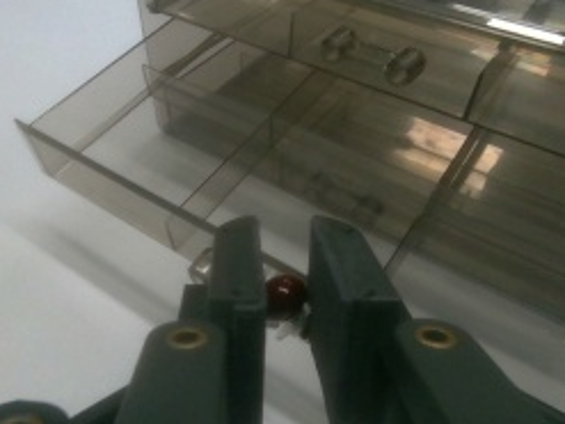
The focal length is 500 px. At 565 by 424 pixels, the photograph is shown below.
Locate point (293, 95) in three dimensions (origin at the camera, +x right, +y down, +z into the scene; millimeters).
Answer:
(4, -49, 212)

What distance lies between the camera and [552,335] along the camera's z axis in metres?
0.20

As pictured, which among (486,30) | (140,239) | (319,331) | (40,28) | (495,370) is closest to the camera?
(495,370)

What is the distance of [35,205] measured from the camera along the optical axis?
0.24 m

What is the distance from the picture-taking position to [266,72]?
0.22 meters

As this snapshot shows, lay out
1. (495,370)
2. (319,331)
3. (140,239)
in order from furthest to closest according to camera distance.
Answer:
(140,239) → (319,331) → (495,370)

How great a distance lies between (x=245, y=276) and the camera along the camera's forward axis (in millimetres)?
80

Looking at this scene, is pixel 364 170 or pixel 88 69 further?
pixel 88 69

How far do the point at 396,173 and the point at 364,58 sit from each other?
0.178 feet

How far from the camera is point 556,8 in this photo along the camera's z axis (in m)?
0.16

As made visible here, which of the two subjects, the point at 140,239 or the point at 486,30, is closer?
the point at 486,30

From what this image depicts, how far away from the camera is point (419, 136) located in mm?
204

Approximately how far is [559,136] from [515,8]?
0.138 feet

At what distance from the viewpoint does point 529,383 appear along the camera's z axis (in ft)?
0.62

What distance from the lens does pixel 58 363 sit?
0.601 feet

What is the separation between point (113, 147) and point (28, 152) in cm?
4.7

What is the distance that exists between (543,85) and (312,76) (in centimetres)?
8.7

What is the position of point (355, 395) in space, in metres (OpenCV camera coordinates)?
(0.011, 0.029, 0.078)

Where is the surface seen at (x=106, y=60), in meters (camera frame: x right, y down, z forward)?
(-0.121, -0.103, 0.332)

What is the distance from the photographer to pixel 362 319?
75 mm

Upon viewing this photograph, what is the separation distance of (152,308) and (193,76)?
0.365 feet

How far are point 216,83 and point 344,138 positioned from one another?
0.222ft

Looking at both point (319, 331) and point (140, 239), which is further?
point (140, 239)
